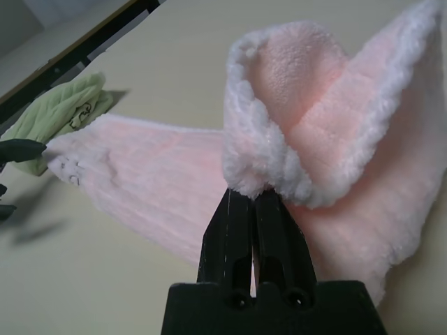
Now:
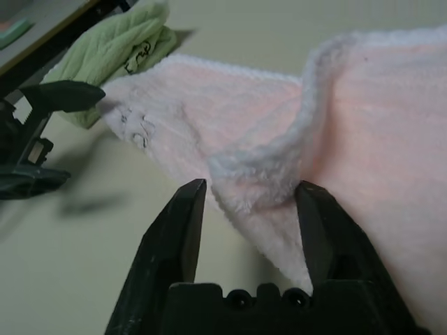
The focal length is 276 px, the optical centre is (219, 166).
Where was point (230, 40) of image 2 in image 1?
[151, 98]
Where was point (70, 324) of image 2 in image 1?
[18, 315]
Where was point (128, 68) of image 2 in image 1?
[73, 125]
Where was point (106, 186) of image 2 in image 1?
[51, 217]
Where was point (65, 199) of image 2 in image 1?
[18, 232]
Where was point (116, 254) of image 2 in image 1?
[55, 262]
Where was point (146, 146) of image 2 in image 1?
[79, 184]
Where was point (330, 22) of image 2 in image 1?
[215, 84]
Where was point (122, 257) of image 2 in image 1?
[59, 263]
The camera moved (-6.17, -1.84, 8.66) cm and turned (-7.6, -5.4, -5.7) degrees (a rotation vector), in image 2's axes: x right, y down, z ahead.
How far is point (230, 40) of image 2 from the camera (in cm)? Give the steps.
In image 1: (151, 98)
Lens distortion: small
Corrected for the turn = (151, 98) rotated by (7.6, 5.4, 5.7) degrees = (185, 54)
Shift in x = 185 - 230 = -45 px
Pixels from centre = 185 - 219 = -34 px
Depth = (focal length * move right - pixels from centre * move ahead) / shift = (276 * (-6.17) - (-34) * 8.66) / (-45) = (-1702.92 - (-294.44)) / (-45) = -1408.48 / (-45) = 31.3 cm
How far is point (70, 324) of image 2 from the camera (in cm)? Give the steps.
In image 1: (18, 315)
Lens distortion: small
Corrected for the turn = (18, 315) rotated by (7.6, 5.4, 5.7) degrees = (54, 247)
Shift in y = 247 - 324 = -77 px
Pixels from centre = 247 - 166 = 81 px
Depth = (focal length * move down - pixels from centre * move ahead) / shift = (276 * (-1.84) - 81 * 8.66) / (-77) = (-507.84 - 701.46) / (-77) = -1209.3 / (-77) = 15.7 cm
